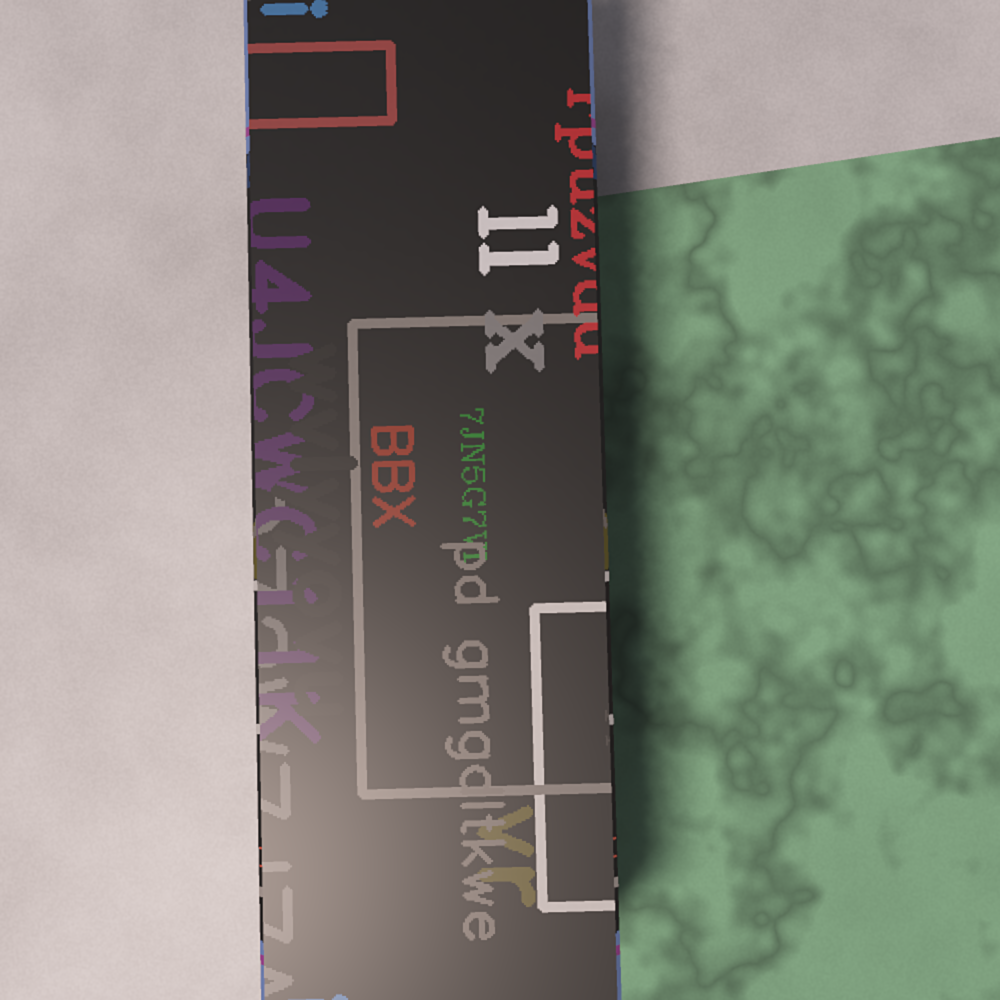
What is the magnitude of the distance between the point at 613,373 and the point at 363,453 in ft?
0.302

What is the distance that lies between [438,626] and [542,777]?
0.033m

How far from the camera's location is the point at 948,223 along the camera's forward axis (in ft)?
1.111

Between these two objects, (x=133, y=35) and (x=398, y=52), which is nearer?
(x=398, y=52)

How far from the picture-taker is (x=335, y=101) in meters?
0.266

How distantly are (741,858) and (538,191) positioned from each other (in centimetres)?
16.2

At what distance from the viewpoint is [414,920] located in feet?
0.849

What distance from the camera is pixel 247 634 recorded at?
333 mm

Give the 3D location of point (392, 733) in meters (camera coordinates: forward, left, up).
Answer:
(0.261, 0.020, -0.042)

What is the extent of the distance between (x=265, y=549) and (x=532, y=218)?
7.8 cm

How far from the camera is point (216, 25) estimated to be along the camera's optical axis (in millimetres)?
341

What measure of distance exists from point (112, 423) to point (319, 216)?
97 millimetres

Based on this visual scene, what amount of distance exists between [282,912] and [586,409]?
0.106 meters

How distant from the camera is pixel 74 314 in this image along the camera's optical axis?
33.7 cm

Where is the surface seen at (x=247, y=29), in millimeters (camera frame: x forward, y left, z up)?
(267, 47, 88)

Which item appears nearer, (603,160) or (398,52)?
(398,52)

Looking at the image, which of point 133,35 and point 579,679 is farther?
point 133,35

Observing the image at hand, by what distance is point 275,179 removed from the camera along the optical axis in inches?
10.46

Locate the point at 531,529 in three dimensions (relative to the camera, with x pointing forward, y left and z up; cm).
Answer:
(26.3, -0.6, -0.5)

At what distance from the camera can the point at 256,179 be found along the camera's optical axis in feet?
0.872

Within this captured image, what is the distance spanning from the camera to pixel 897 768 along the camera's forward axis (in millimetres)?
332
